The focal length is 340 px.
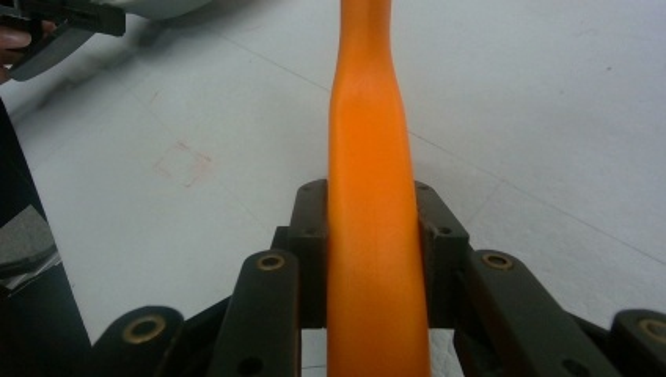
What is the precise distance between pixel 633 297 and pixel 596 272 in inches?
0.51

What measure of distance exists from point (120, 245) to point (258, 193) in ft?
0.32

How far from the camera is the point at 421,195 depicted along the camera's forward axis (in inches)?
3.76

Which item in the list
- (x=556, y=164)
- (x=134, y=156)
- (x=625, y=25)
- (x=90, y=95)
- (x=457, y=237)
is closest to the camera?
(x=457, y=237)

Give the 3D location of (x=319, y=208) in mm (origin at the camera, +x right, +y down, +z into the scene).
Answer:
(-3, 5, 90)

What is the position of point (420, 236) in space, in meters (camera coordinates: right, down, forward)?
(0.021, 0.012, 0.083)

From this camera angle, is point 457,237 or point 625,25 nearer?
point 457,237

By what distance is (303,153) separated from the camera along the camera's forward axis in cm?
20.5

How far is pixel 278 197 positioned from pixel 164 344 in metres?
0.14

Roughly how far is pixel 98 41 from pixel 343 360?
17.63 inches

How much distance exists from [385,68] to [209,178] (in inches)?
5.82

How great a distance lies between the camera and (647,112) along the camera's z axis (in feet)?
0.51

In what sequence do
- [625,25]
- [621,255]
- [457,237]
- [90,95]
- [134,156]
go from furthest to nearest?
[90,95] → [134,156] → [625,25] → [621,255] → [457,237]

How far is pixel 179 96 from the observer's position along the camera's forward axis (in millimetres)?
275

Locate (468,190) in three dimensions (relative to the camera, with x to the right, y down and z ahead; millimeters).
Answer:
(65, 1, 162)

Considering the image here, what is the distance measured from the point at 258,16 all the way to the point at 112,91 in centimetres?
15.2

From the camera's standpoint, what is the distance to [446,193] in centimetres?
16.5

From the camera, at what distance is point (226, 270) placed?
0.591 ft

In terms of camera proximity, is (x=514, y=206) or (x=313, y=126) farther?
(x=313, y=126)

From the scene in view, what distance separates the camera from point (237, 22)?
30.7 cm

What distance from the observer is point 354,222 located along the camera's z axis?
0.08 meters

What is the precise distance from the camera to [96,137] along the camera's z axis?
0.28m

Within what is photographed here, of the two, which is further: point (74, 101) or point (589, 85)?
point (74, 101)
